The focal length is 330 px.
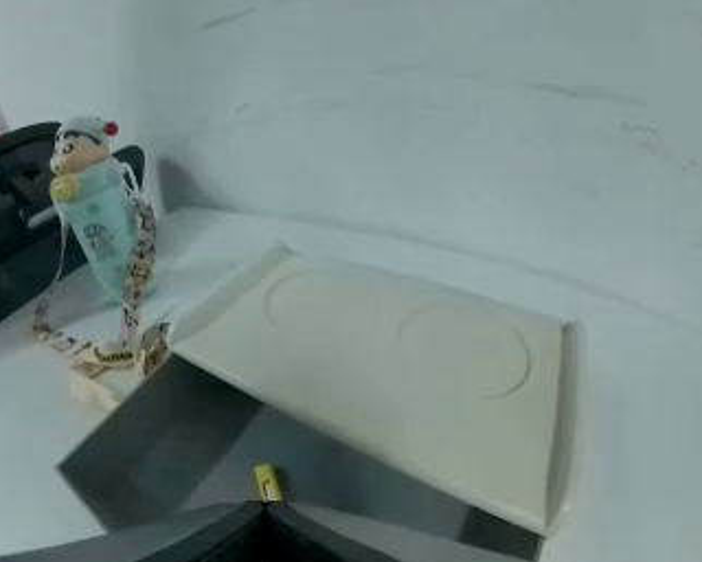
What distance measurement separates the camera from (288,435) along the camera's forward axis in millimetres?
216

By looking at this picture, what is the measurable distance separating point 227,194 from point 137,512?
1.740 feet

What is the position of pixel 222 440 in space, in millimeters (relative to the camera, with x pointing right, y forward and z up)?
(-90, 207, -115)

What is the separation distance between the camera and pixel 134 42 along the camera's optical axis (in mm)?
464

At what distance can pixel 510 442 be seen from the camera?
14.3 centimetres

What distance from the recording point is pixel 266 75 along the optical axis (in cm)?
42.3

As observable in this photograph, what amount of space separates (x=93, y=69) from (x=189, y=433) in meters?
0.79

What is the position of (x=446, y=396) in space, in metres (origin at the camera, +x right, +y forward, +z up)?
(0.051, 0.168, -0.058)

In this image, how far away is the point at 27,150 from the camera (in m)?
0.37

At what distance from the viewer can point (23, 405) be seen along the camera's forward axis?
214 mm

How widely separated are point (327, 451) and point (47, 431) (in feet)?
0.85

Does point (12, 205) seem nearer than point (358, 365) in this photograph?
No

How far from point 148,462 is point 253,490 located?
0.274ft

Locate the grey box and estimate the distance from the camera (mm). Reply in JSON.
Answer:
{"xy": [145, 444], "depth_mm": 186}

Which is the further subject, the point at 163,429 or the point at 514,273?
the point at 514,273

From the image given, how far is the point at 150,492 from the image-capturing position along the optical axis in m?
0.17

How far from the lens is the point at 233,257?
1.461 feet

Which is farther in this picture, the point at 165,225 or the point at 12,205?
the point at 165,225
